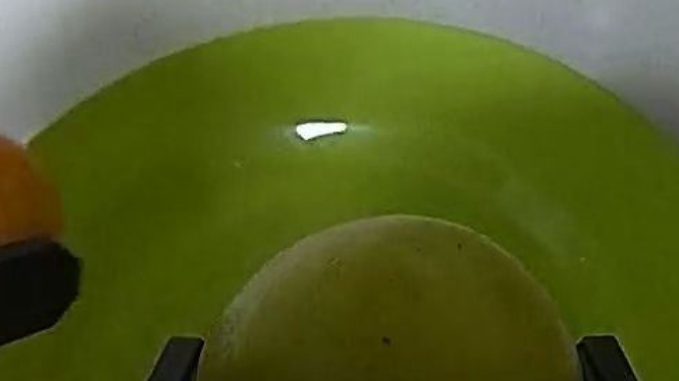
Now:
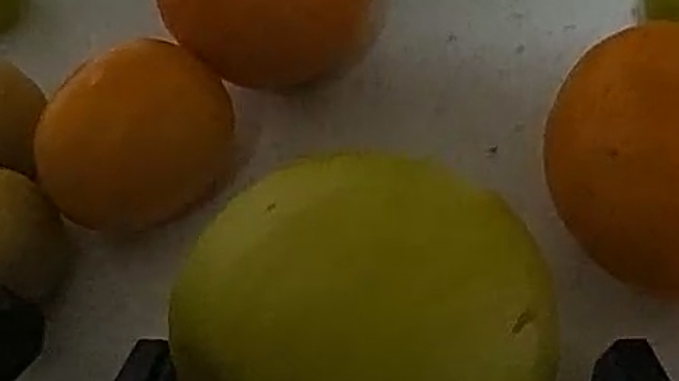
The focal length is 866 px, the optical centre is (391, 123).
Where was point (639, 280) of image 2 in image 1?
out of view
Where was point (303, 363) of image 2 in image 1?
moved
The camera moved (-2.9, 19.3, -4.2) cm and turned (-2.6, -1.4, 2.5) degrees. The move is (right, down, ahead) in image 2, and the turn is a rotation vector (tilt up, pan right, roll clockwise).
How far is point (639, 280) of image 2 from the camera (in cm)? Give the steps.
Match in image 1: out of view, so can't triangulate
Estimated depth: about 11.9 cm
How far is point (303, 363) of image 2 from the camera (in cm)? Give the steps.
Match in image 1: it moved, so can't triangulate
Estimated depth: about 9.1 cm
